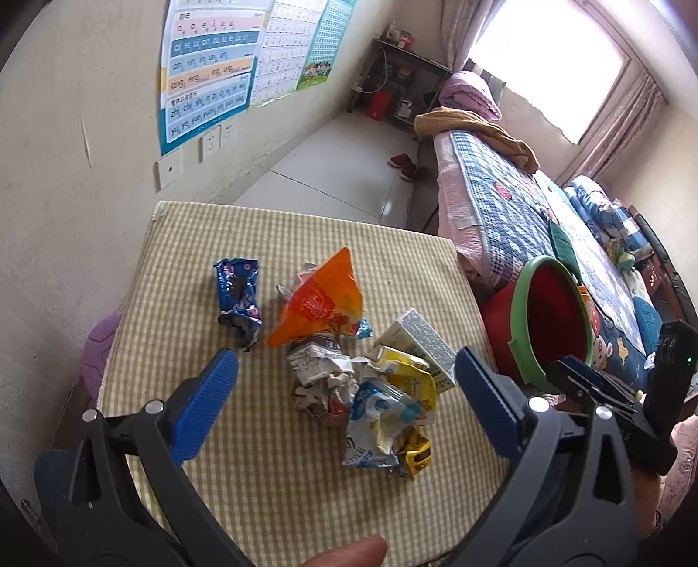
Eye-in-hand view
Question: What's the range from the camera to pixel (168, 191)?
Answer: ~23.1 in

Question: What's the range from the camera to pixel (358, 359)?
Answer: ~11.3 in

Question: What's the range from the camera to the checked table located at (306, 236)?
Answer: ~16.3 in

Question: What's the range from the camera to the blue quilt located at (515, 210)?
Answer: ~28.2 in

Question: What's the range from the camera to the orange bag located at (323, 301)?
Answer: ~10.5 in

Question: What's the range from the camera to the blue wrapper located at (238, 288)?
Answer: ~12.5 in

